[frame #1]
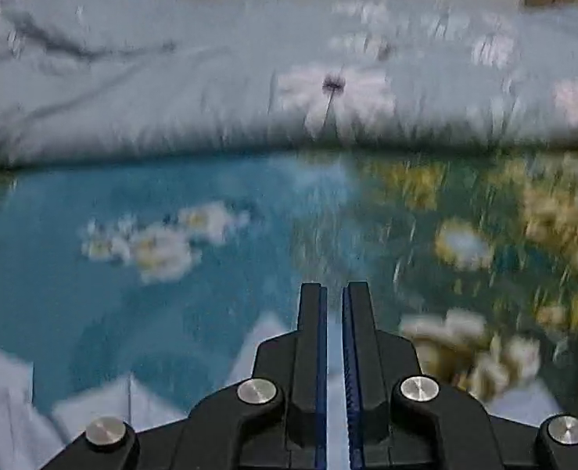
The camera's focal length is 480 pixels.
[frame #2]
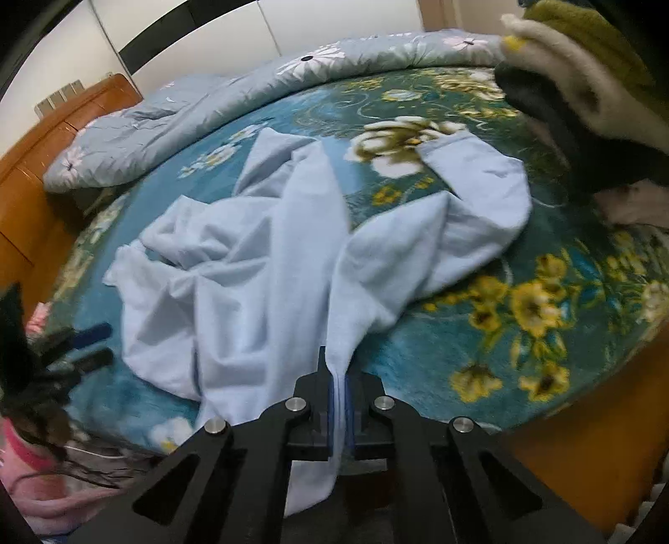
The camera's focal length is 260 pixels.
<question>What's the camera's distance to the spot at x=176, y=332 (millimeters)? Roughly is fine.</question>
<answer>190 mm.</answer>
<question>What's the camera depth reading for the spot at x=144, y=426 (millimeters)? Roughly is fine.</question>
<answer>169 mm.</answer>
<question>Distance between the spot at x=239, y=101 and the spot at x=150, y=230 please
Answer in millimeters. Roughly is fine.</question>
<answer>501 mm.</answer>
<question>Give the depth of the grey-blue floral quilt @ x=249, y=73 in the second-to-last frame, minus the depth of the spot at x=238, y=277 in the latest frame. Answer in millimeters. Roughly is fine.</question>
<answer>658 mm.</answer>
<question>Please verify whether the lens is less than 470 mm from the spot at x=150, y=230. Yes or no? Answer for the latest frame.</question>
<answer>Yes.</answer>
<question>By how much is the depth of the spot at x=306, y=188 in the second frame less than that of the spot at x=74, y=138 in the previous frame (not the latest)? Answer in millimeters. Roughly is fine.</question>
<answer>560 mm.</answer>
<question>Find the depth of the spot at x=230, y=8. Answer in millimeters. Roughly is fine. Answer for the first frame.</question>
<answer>1413 mm.</answer>
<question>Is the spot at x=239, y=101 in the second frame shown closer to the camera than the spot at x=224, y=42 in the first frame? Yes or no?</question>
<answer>Yes.</answer>
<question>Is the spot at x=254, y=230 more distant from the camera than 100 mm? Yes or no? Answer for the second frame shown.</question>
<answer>Yes.</answer>
